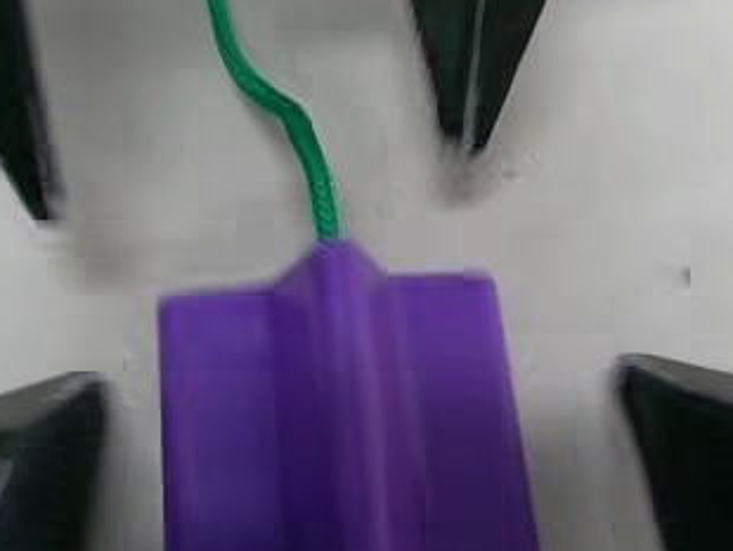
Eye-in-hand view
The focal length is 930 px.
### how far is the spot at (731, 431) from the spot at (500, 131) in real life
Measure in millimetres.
The 3D distance between the spot at (500, 131) and the spot at (731, 431) comes to 52 mm.

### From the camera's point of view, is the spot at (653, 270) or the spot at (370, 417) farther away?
Of the pair the spot at (370, 417) and the spot at (653, 270), the one farther out is the spot at (653, 270).

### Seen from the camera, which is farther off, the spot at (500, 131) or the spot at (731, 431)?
Of the spot at (500, 131) and the spot at (731, 431), the one with the larger depth is the spot at (500, 131).

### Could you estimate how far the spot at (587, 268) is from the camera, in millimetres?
The range from the camera to the spot at (587, 268) is 115 mm.

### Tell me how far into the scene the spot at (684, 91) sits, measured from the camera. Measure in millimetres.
The camera sees the spot at (684, 91) at a depth of 124 mm.

